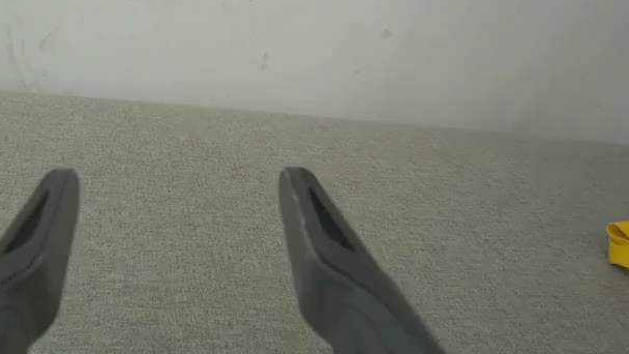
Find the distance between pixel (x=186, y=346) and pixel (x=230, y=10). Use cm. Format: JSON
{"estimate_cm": 36.9}
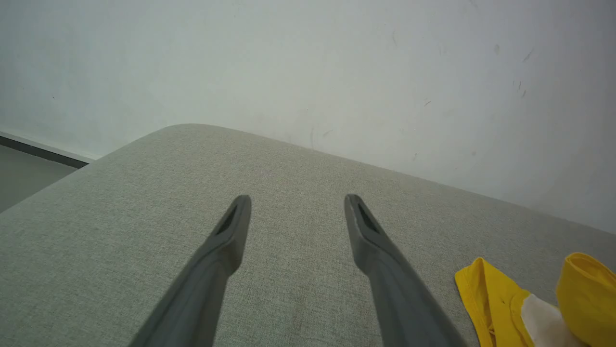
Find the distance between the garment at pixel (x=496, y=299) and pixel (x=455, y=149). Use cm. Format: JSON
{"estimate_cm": 43.5}
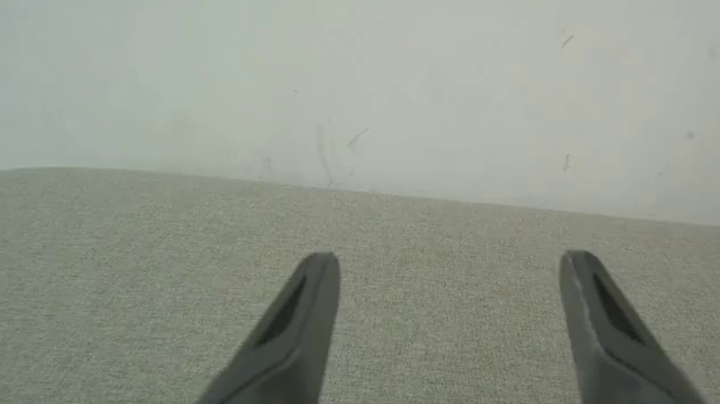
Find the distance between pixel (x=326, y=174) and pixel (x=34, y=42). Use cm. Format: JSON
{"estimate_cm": 30.3}
